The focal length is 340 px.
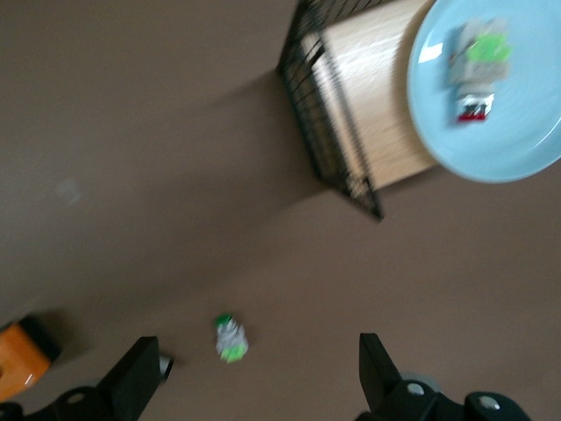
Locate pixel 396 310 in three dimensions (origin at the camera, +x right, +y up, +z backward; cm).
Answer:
(18.0, -15.2, -53.8)

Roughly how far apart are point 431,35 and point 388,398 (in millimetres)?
302

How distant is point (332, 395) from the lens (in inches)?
22.33

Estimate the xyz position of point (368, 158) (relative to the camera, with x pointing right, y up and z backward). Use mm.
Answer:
(80, 52, -318)

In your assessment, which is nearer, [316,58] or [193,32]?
[316,58]

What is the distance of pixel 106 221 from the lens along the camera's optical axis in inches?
18.43

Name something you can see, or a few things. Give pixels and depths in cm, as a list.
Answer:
- green-capped switch (231,338): 49.9 cm

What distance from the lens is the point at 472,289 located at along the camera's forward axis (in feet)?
1.77

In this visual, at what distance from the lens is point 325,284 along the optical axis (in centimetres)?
51.7

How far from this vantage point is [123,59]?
1.380 feet

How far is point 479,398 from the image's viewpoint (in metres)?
0.10

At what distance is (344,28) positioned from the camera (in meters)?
0.29

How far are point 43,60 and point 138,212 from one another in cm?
21.6

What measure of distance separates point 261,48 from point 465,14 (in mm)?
234

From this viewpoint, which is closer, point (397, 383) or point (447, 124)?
point (397, 383)

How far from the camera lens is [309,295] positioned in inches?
20.45

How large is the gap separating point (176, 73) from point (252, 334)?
0.39m

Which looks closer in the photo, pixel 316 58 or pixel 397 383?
pixel 397 383
